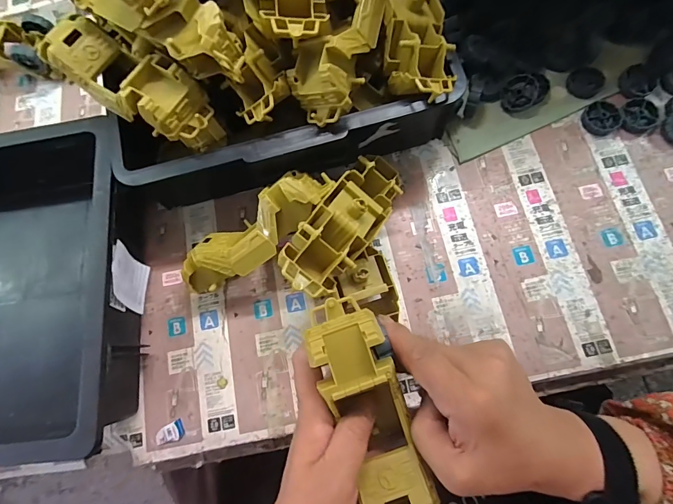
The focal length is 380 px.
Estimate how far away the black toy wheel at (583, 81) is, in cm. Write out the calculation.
Edge pixels: (565, 83), (605, 83)
Actual span: about 4.6 cm
Span in the image = 605 - 565 = 40 px
Distance from the camera = focal length * actual span / span in the image = 380 * 4.6 / 40 = 43.7 cm
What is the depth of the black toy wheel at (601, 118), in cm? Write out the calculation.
Edge pixels: (580, 118), (621, 118)
Actual span: about 4.7 cm
Span in the image = 621 - 580 = 41 px
Distance from the camera = focal length * actual span / span in the image = 380 * 4.7 / 41 = 43.6 cm
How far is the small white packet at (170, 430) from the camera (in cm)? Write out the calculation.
Edge pixels: (155, 442), (184, 426)
Actual span: about 3.3 cm
Span in the image = sqrt((184 - 155)^2 + (442 - 426)^2) = 33 px
Distance from the camera = focal length * actual span / span in the image = 380 * 3.3 / 33 = 38.0 cm
